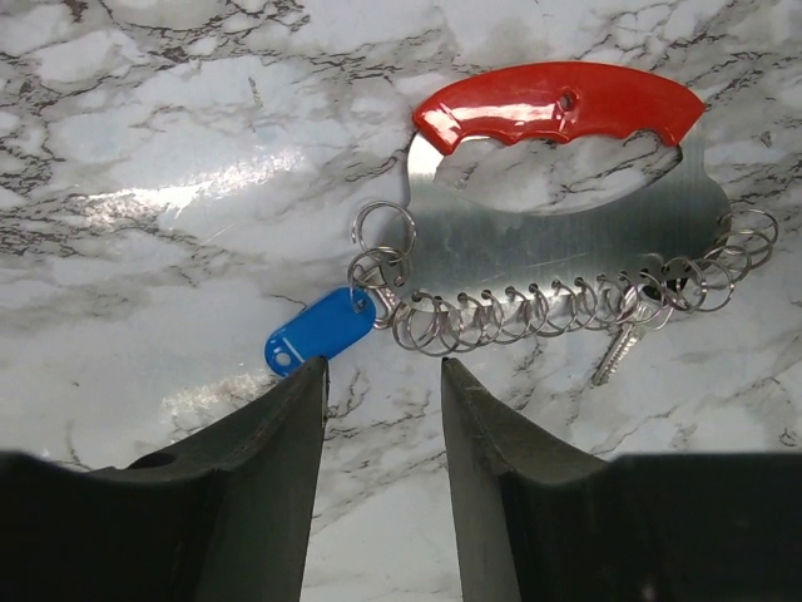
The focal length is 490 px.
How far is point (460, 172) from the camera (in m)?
0.192
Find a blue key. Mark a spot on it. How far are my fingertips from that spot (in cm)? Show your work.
Where the fingertips would meet: pixel (383, 369), depth ≈ 14.9 cm
Blue key: pixel (330, 325), depth ≈ 19.3 cm
Forward = object depth - fingertip depth = 19.3 - 14.9 = 4.4 cm
Right of the fingertips ≈ -2.3 cm
Down from the fingertips ≈ -1.2 cm
Distance = √(forward² + right² + down²) = √(4.4² + (-2.3)² + (-1.2)²) = 5.1 cm
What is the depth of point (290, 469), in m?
0.095
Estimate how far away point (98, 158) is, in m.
0.171
